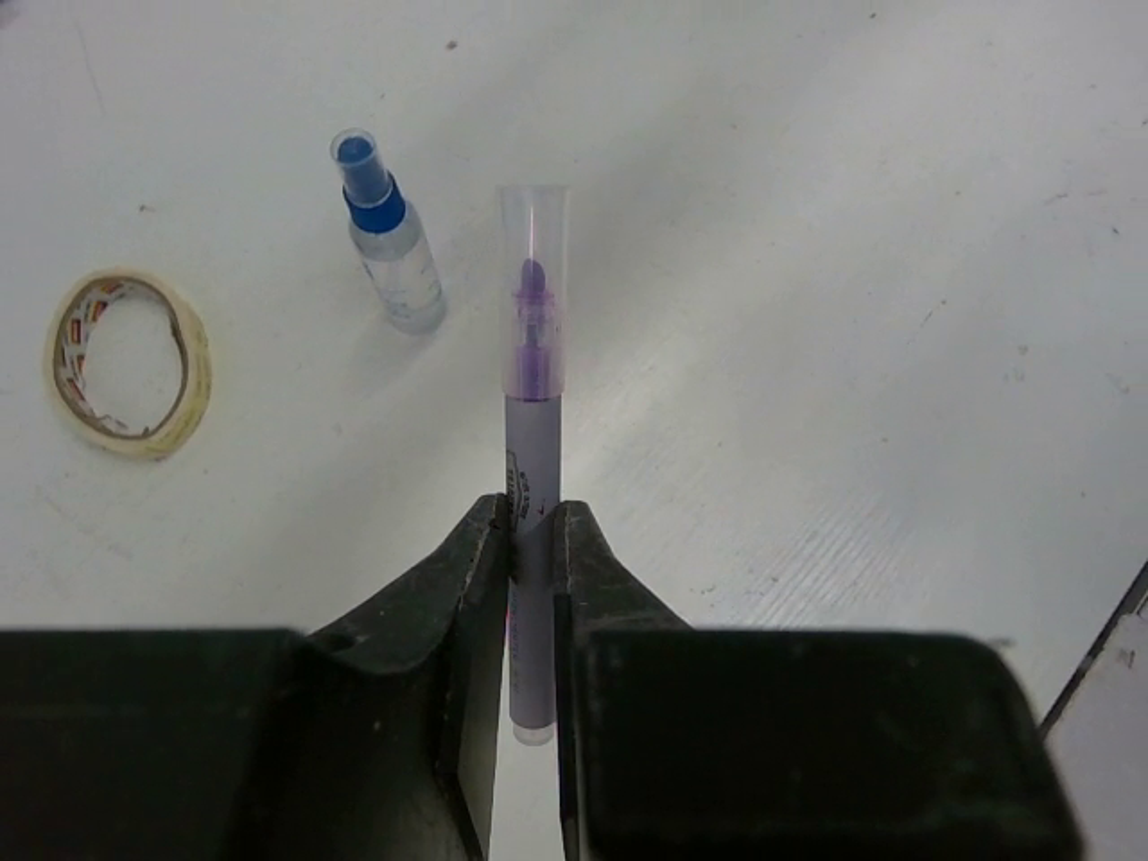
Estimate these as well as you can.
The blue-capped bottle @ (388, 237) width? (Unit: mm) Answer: 29
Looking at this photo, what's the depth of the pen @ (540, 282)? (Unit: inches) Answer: 5.2
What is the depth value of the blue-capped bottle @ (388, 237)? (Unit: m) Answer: 0.296
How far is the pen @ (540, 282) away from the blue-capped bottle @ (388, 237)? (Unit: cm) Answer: 18.8
